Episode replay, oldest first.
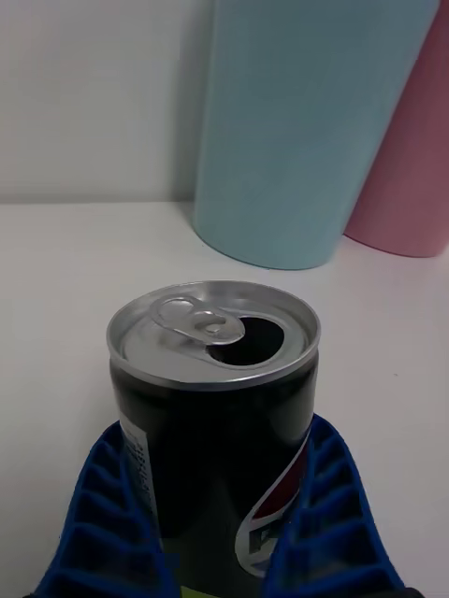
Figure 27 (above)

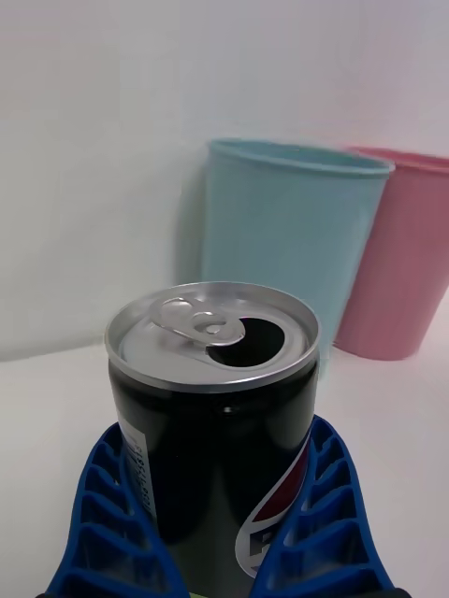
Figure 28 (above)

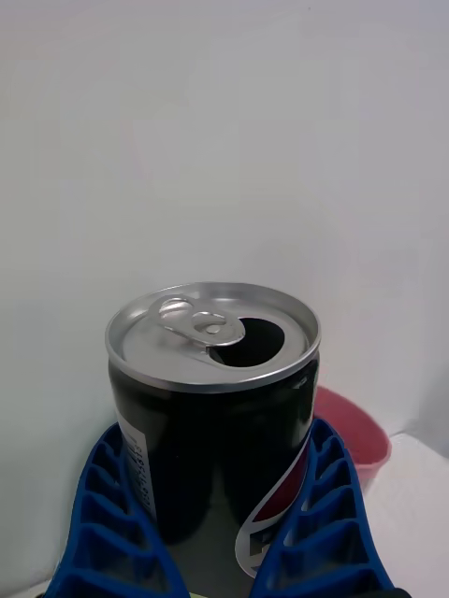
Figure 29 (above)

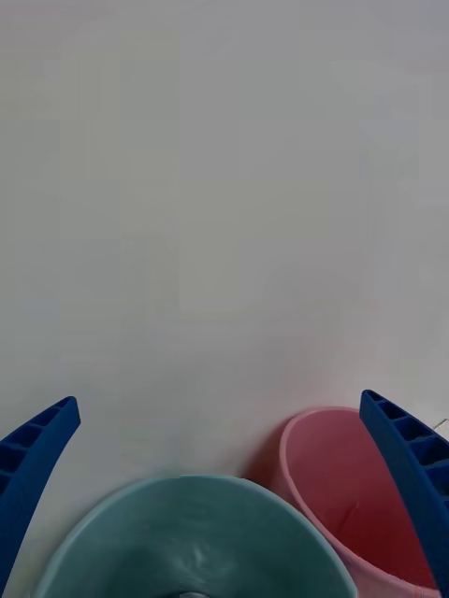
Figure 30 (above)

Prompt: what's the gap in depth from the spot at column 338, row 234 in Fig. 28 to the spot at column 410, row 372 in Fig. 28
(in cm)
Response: roughly 14.8 cm

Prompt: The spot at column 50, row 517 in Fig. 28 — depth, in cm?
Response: roughly 25.3 cm

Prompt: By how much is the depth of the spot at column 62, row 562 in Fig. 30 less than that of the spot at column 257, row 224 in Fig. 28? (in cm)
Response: 9.9 cm

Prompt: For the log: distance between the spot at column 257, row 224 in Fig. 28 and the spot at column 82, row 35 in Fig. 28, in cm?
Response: roughly 20.6 cm

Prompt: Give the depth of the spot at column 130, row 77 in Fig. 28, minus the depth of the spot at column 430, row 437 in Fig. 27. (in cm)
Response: 11.0 cm

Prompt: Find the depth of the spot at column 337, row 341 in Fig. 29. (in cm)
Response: roughly 54.3 cm

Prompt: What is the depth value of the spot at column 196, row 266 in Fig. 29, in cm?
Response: roughly 34.7 cm

